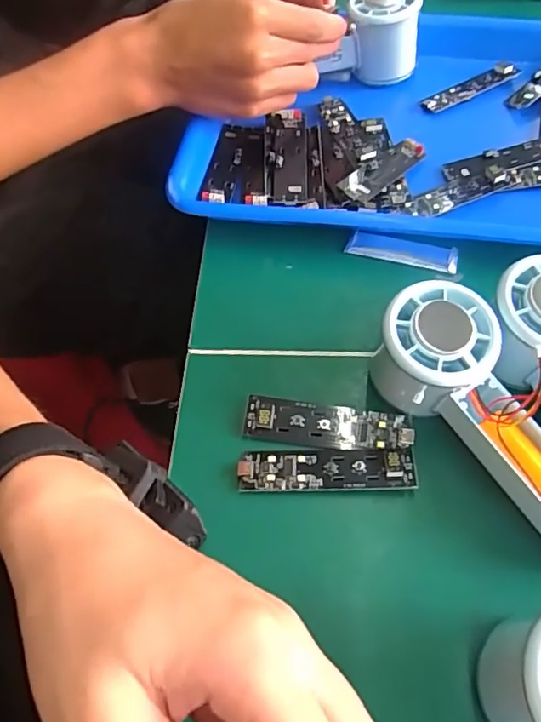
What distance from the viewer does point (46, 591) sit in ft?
0.58

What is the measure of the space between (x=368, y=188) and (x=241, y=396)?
0.17 metres

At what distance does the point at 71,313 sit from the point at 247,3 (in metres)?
0.26

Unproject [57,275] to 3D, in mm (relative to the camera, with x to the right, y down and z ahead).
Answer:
(-170, -69, 449)

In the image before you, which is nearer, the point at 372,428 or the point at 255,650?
the point at 255,650

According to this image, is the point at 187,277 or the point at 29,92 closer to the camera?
the point at 29,92

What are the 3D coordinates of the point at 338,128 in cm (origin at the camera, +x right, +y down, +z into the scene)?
(5.4, -18.2, 42.1)

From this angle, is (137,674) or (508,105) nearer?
(137,674)

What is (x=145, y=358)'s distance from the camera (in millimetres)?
464

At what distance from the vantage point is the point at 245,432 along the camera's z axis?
12.17 inches

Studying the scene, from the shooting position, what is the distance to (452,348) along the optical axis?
261 millimetres

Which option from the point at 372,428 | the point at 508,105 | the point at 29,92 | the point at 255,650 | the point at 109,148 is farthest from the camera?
the point at 109,148

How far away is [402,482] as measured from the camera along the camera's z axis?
285 millimetres

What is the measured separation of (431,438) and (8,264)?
1.142 feet

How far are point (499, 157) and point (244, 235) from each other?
198mm

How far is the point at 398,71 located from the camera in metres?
0.44

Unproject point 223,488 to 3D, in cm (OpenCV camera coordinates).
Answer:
(-2.4, 6.6, 29.5)

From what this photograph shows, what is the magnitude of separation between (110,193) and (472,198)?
0.31 meters

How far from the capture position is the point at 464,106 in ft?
1.43

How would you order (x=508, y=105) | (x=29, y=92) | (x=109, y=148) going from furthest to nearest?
1. (x=109, y=148)
2. (x=508, y=105)
3. (x=29, y=92)

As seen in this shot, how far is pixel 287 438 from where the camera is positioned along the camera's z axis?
0.31 meters

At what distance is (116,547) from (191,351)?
0.563 ft

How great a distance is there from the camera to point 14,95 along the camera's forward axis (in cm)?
35.5
